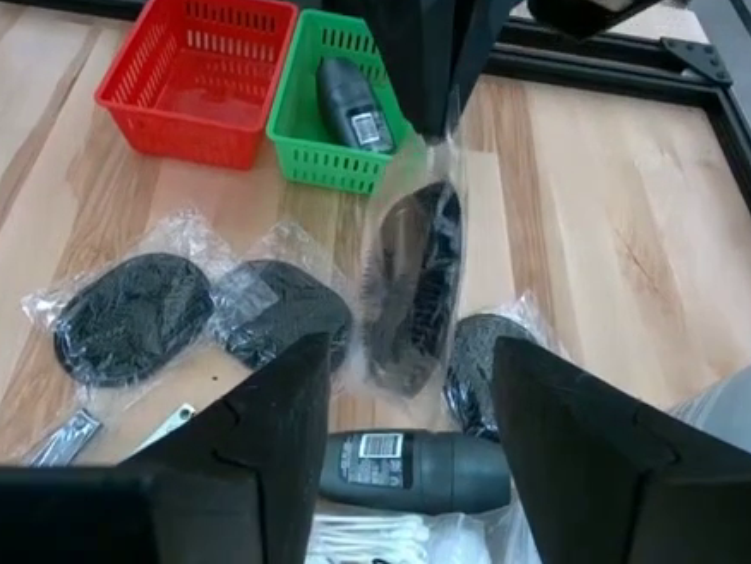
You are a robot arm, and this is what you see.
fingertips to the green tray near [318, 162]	29.5 cm
